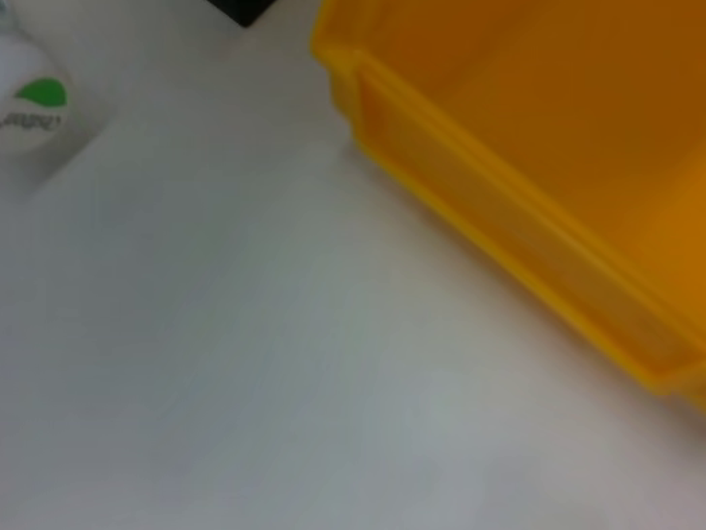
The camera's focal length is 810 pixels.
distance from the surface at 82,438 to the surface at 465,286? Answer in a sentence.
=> The direct distance between the surface at 82,438 and the surface at 465,286 works out to 12.3 centimeters.
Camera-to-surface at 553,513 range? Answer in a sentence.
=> The scene depth at the surface at 553,513 is 22.6 centimeters.
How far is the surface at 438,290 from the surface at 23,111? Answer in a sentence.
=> The direct distance between the surface at 438,290 and the surface at 23,111 works out to 13.3 centimeters.
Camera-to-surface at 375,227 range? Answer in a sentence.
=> Relative to the camera, the surface at 375,227 sits at a depth of 25.9 centimeters.
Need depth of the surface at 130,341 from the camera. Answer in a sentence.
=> From where the picture was taken, the surface at 130,341 is about 24.7 centimeters away.
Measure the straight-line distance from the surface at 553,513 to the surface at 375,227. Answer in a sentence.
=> The surface at 375,227 lies at a distance from the surface at 553,513 of about 10.0 centimeters.
